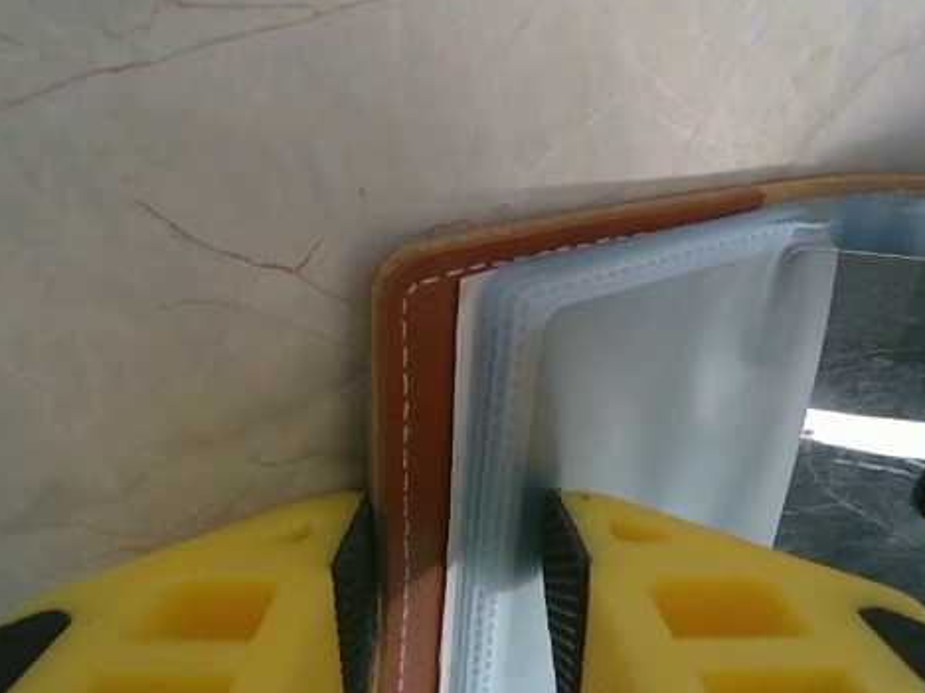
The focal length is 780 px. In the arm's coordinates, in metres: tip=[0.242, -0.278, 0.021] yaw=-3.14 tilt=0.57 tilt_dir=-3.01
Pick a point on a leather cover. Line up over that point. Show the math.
Leather cover: at (416, 283)
Spot straight below the gripper: (461, 530)
Gap right in the image: about -0.005 m
Gap up in the image: about 0.034 m
Image right, in the arm's axes = (cos(yaw), sin(yaw)) = (cos(-3.14), sin(-3.14)) = (-1.000, -0.002)
Image up, in the arm's axes = (-sin(yaw), cos(yaw)) = (0.002, -1.000)
Move = gap right * image right + gap up * image up = -0.005 * (-1.000, -0.002) + 0.034 * (0.002, -1.000) = (0.005, -0.034) m
Goal = tip + move = (0.242, -0.278) + (0.005, -0.034) = (0.247, -0.312) m
Distance to move = sqrt(0.005^2 + (-0.034)^2) = 0.034 m
Lined up to begin with (within 0.02 m)? 0.034 >= 0.02, so no
